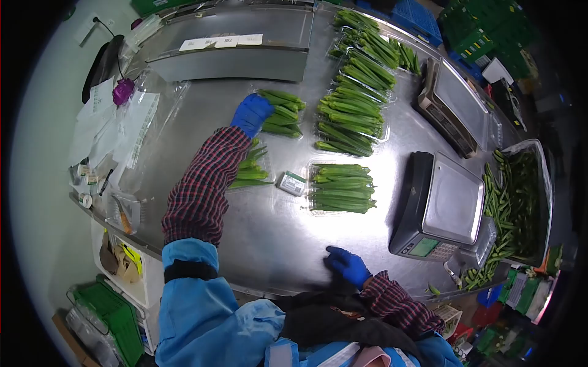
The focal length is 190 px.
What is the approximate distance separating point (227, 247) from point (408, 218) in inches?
20.97

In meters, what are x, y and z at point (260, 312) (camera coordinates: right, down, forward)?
(-0.059, 0.197, 0.250)

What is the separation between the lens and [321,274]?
0.516m

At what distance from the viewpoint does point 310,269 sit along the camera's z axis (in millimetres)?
514

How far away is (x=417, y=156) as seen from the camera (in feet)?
1.632

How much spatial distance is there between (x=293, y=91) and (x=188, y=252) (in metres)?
0.500

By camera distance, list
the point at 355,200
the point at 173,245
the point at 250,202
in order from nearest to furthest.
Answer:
the point at 173,245
the point at 355,200
the point at 250,202

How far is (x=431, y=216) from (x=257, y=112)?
1.728ft

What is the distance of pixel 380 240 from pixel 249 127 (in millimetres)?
483

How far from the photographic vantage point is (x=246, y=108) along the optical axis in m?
0.375

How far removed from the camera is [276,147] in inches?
19.85

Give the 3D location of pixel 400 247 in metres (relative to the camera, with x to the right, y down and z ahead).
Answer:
(0.310, 0.180, 0.493)

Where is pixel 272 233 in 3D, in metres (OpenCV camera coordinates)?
(-0.071, 0.123, 0.504)

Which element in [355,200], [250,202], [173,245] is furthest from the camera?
[250,202]

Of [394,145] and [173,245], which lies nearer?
[173,245]

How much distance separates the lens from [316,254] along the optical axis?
0.513m

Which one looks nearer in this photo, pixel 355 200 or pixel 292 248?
pixel 355 200

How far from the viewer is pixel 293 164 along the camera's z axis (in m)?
0.509

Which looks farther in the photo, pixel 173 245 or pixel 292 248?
pixel 292 248

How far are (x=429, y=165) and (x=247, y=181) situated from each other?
0.521 meters

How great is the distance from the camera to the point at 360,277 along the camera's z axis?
398mm

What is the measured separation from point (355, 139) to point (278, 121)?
8.31 inches

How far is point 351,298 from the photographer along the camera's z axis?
393 millimetres
